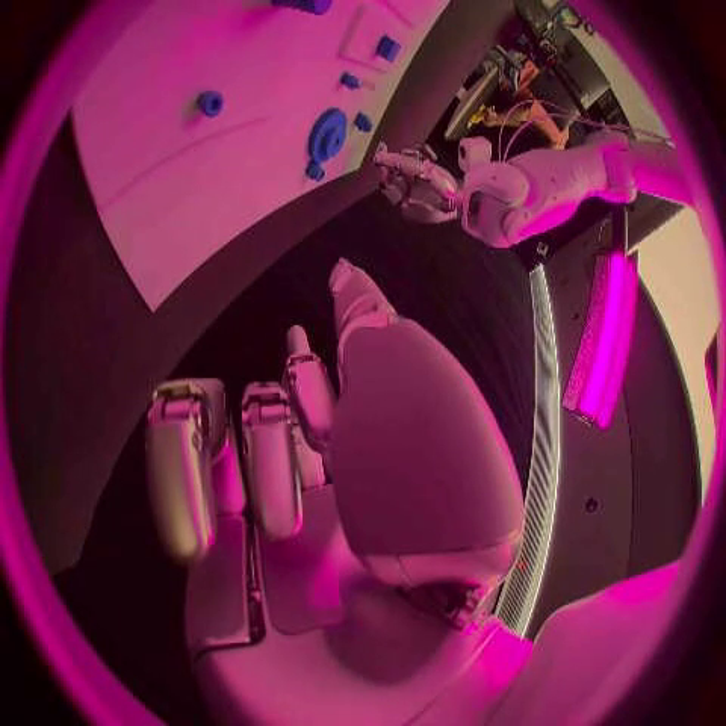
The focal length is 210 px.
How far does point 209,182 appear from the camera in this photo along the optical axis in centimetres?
11.7

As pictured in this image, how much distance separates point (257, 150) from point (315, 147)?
7.8 centimetres

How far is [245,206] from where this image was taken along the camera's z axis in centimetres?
17.8

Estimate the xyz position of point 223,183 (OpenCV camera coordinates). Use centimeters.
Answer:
(-11.9, -12.7, 13.1)

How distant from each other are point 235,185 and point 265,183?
0.144 feet

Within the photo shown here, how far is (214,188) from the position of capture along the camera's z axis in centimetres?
12.6

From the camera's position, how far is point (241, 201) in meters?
0.168

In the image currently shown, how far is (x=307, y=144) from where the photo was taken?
184 millimetres

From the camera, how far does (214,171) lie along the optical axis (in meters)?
0.114

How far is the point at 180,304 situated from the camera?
0.179m

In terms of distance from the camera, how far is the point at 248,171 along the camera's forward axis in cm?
14.7

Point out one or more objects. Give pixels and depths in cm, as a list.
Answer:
- board (197,198): 11.7 cm

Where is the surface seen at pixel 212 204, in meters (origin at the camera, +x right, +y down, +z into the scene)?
(-0.131, -0.115, 0.137)
